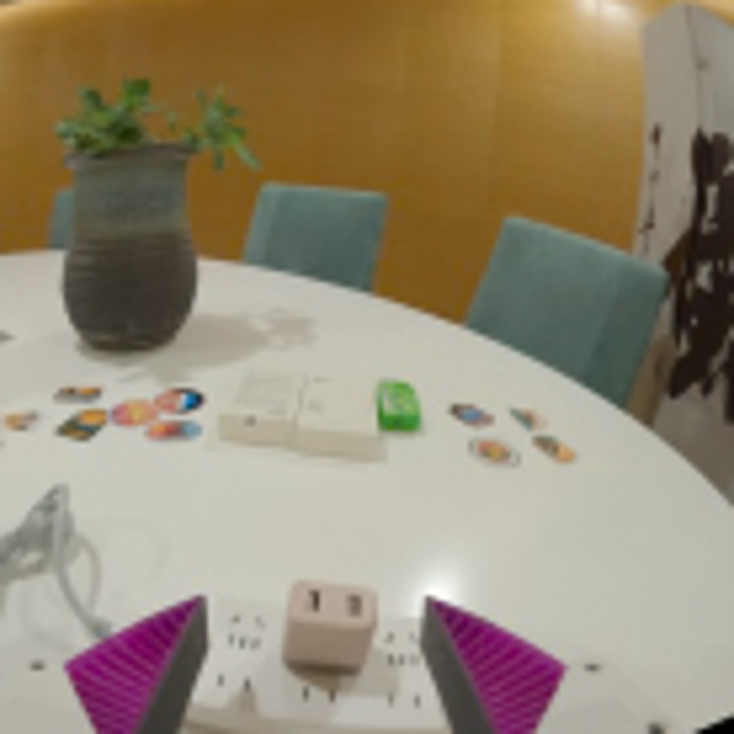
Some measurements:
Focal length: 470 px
Q1. what's the real distance pixel column 279, row 678 to pixel column 390, row 337
Answer in m.
A1. 0.62

Q2. What is the direct line distance between pixel column 61, row 114 and pixel column 497, row 316? Answer in m.
A2. 3.05

Q3. What distance separates pixel column 465, row 215 from pixel column 13, row 199? Answer in m.
A3. 2.94

Q4. How far away from the viewer does pixel column 390, row 337 sit? Answer in m.
A4. 0.77

